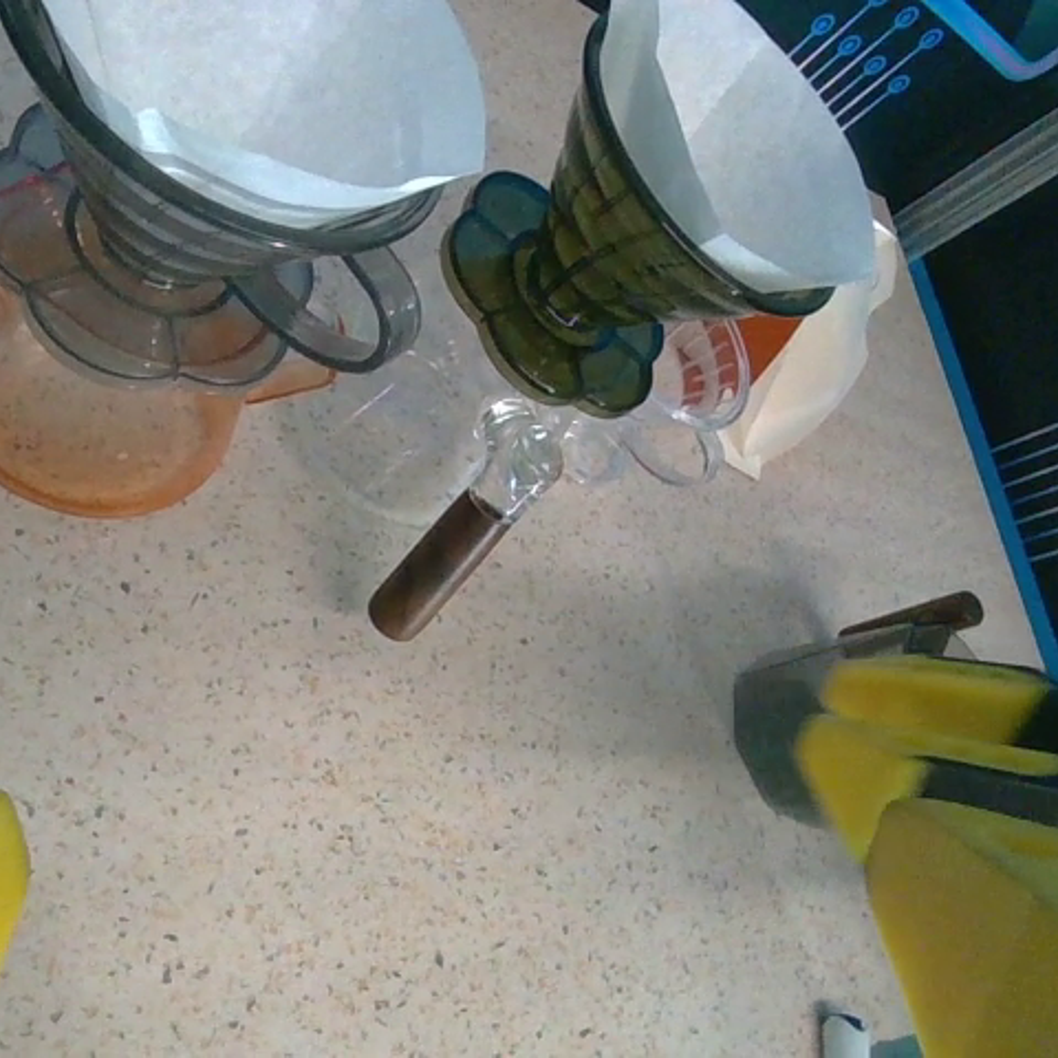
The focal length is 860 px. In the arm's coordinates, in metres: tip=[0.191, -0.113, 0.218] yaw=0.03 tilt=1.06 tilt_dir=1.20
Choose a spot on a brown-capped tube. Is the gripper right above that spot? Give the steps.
Brown-capped tube: pixel (448, 552)
Where the gripper would land: (36, 903)
Error right in the image ≈ 0.096 m
Error up in the image ≈ 0.112 m
Image right, in the arm's axes = (cos(yaw), sin(yaw)) = (cos(0.03), sin(0.03)) = (1.000, 0.030)
Image up, in the arm's axes = (-sin(yaw), cos(yaw)) = (-0.030, 1.000)
Move = error right × image right + error up × image up = 0.096 × (1.000, 0.030) + 0.112 × (-0.030, 1.000) = (0.093, 0.115) m
New position = tip + move = (0.191, -0.113) + (0.093, 0.115) = (0.284, 0.002) m
Distance to move = √(0.093² + 0.115²) = 0.148 m
Lined up (within 0.02 m)? 0.148 ≥ 0.02, so no
